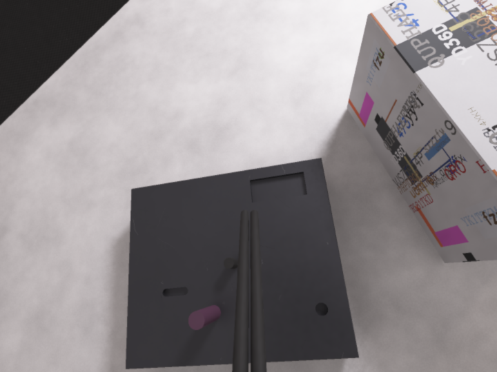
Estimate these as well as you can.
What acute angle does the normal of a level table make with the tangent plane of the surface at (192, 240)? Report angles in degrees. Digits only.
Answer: 90
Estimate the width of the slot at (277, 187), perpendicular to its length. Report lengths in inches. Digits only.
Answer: 0.7
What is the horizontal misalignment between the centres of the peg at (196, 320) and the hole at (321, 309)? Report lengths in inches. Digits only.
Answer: 3.0
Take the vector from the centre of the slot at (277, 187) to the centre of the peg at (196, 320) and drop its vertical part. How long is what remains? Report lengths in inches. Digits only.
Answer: 4.1
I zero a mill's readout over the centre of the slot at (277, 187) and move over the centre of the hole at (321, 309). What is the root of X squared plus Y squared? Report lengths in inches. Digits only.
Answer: 3.6
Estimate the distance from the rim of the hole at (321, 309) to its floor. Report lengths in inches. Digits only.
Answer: 0.2
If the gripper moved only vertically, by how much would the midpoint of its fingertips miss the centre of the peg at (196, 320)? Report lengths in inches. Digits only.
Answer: 2.6
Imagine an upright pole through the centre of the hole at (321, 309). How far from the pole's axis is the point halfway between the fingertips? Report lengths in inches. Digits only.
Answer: 2.3
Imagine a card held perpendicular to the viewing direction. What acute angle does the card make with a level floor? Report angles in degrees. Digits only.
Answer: 20
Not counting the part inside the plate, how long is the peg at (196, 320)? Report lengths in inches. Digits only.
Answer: 1.3
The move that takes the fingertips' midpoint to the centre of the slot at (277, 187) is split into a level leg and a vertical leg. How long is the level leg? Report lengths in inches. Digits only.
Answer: 1.5
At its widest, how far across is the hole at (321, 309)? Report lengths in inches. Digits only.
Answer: 0.3
